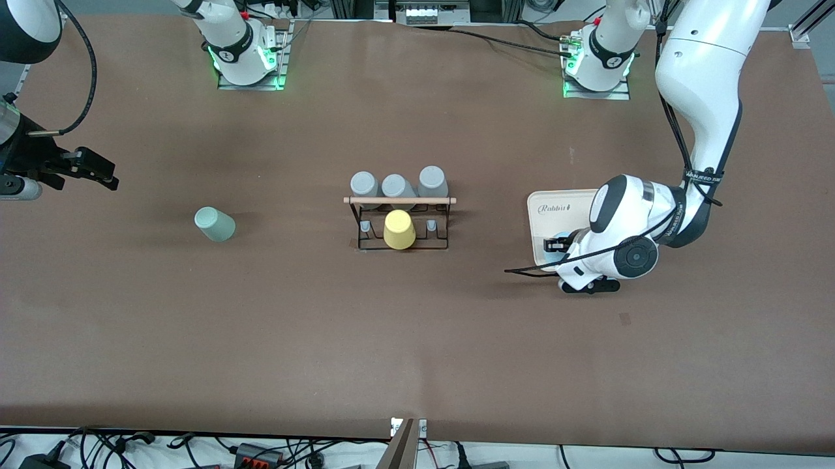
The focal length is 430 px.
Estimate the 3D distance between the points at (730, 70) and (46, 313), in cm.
150.1
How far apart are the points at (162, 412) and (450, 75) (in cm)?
116.1
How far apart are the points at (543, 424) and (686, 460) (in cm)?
32.2
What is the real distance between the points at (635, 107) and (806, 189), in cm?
50.0
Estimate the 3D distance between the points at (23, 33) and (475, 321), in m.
0.926
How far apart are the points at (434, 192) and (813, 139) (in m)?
1.129
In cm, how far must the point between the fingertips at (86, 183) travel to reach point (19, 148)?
15.8
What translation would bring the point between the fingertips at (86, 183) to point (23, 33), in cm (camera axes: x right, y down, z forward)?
12.6, -13.7, -25.1
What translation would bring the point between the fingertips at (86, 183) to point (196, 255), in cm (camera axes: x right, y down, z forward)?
-1.1, 14.0, 37.9
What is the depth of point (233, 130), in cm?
122.6
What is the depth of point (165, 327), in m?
1.042
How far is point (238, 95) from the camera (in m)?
1.264
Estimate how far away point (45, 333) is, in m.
1.041
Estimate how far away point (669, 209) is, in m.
0.693
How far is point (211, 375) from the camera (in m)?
1.005
